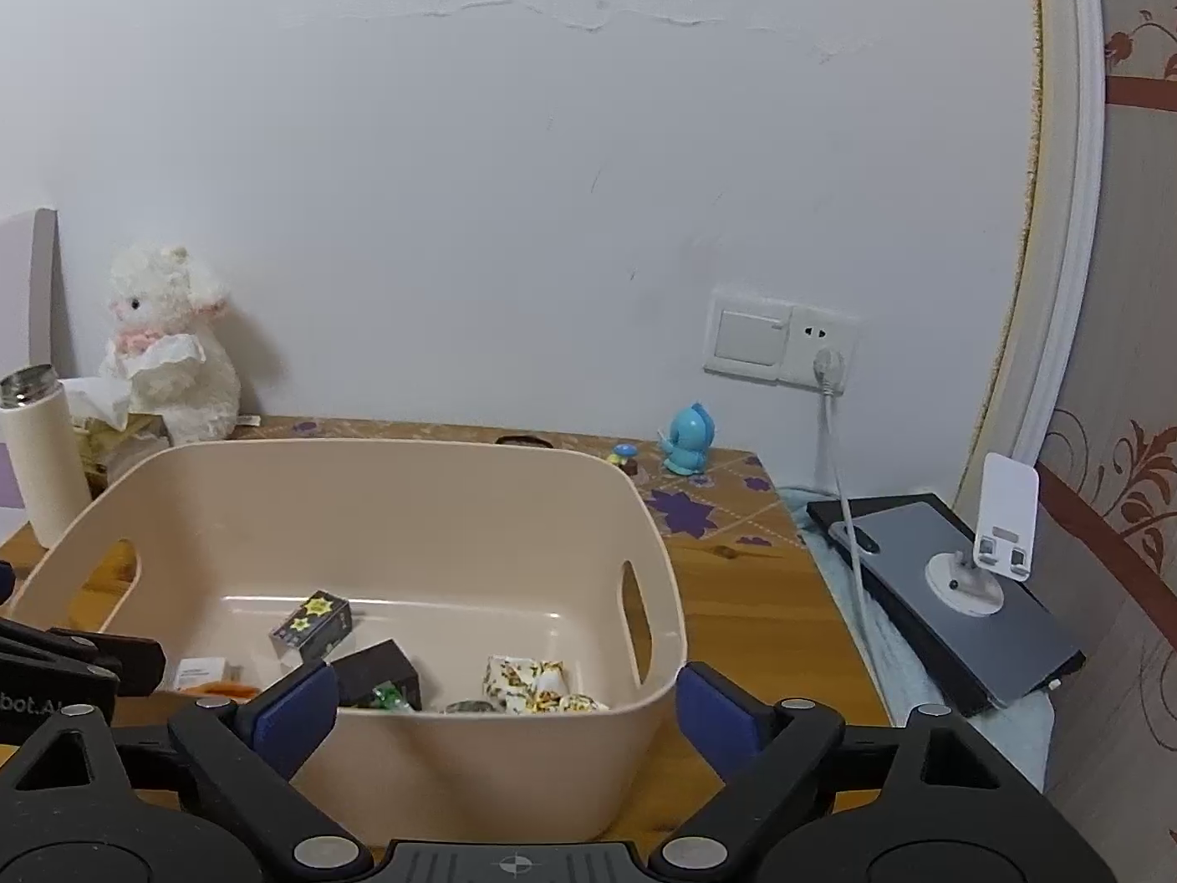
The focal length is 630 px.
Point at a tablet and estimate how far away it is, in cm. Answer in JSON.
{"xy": [965, 650], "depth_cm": 45.9}
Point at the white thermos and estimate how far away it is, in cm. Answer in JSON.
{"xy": [40, 462], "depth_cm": 40.8}
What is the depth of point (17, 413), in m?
0.38
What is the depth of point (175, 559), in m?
0.37
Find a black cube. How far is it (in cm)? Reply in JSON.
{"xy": [381, 671], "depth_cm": 32.4}
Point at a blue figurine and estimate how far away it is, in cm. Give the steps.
Position in the image: (688, 439)
Endpoints: (677, 474), (697, 403)
Apparent size = √((697 − 677)² + (474 − 403)²) = 74 px
True size ≈ 7.6 cm
Depth = focal length × true size / apparent size = 630 × 7.6 / 74 = 64.7 cm
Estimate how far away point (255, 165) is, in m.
0.55
